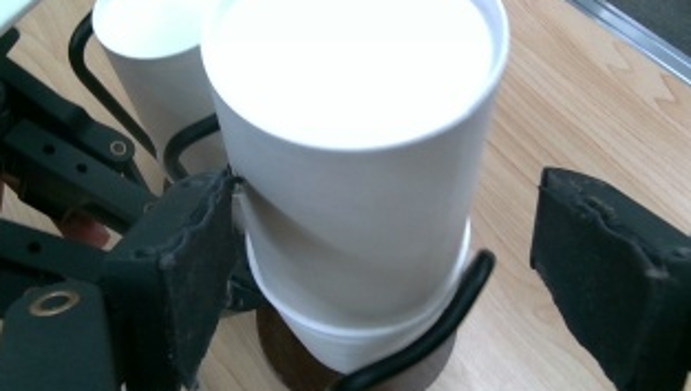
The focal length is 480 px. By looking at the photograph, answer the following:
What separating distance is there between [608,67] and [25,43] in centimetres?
44.5

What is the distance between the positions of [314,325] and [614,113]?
27.3 centimetres

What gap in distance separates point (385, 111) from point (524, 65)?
0.941 ft

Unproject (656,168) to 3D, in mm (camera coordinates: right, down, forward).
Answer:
(195, -17, 299)

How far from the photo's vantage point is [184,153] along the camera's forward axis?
0.620 feet

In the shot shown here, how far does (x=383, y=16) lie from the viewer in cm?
10.2

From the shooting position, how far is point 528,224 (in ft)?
0.943

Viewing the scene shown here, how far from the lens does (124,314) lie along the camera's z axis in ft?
0.221

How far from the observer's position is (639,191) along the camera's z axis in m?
0.292

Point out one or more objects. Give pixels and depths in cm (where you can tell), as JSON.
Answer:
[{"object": "black wire holder", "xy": [427, 343]}, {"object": "top cup", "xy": [354, 131], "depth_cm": 8.8}]

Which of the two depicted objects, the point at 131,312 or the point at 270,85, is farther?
the point at 270,85

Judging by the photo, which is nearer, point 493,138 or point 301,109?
point 301,109

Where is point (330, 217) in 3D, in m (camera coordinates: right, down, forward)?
(-0.003, 0.005, 0.102)

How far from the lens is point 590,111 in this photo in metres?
0.319

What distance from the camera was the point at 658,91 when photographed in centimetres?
32.3

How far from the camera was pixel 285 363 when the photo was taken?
0.818 feet

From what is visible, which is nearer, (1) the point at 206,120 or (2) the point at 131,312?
(2) the point at 131,312

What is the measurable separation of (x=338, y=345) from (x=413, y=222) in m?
0.062
